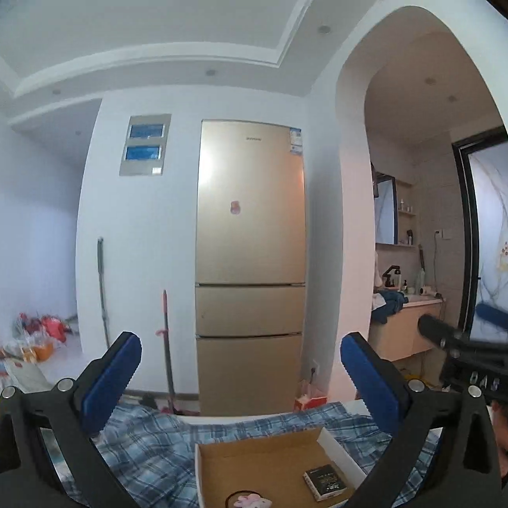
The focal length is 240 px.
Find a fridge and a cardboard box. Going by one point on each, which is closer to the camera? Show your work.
Fridge: at (249, 290), depth ~ 109.8 cm
Cardboard box: at (271, 466), depth ~ 30.3 cm
Comparison: 30.3 < 109.8
Answer: cardboard box
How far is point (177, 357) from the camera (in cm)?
156.2
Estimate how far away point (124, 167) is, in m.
1.47
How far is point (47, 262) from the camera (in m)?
2.39
